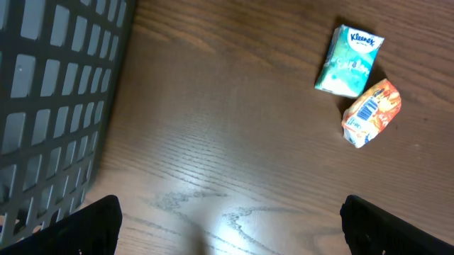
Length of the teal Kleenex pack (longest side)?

roughly 7.5 centimetres

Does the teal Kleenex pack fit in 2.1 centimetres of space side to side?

no

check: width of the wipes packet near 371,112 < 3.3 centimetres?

no

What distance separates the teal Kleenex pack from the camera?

roughly 25.8 centimetres

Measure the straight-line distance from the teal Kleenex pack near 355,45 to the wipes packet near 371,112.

roughly 7.8 centimetres

